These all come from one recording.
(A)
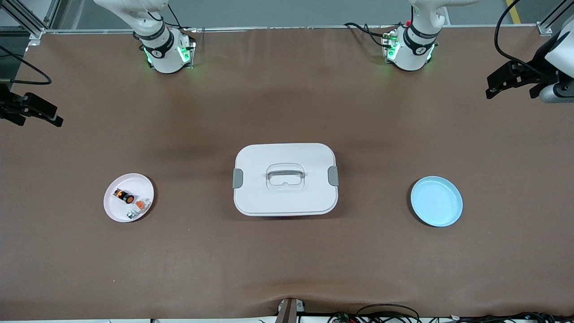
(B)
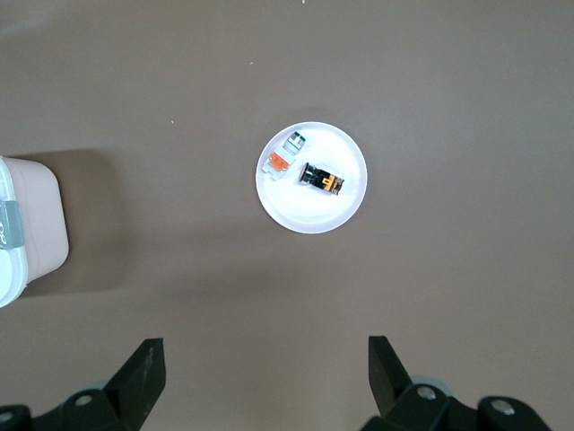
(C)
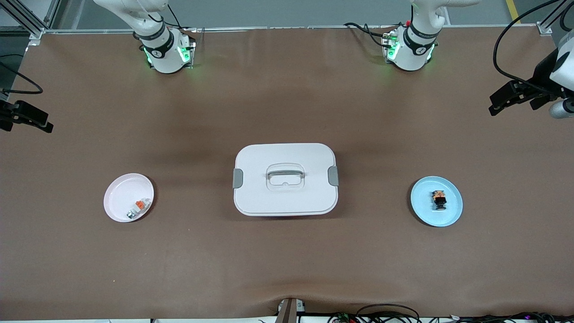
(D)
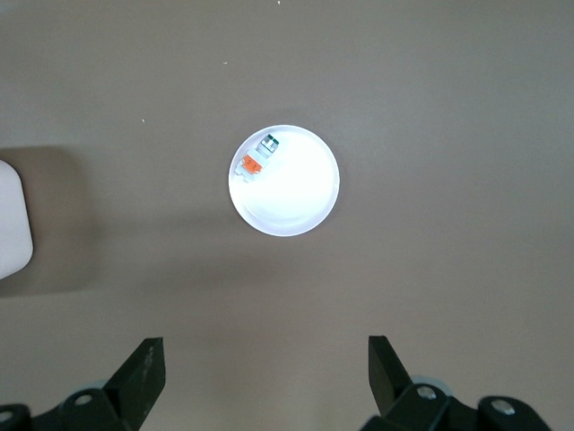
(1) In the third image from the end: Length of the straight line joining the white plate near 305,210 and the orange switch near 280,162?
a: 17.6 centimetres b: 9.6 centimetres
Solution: b
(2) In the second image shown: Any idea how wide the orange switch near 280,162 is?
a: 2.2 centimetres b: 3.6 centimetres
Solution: b
